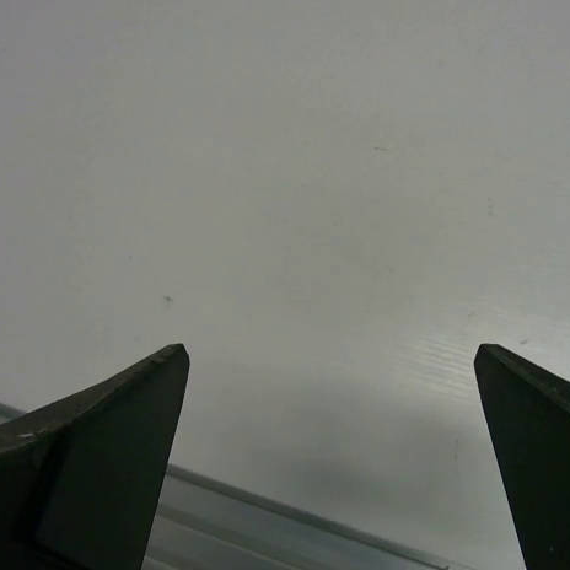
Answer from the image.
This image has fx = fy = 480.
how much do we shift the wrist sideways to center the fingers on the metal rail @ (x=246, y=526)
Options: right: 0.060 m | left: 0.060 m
left: 0.060 m
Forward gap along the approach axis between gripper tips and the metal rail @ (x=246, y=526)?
0.012 m
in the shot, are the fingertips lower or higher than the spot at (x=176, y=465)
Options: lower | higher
higher
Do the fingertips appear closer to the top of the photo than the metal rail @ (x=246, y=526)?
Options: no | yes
yes
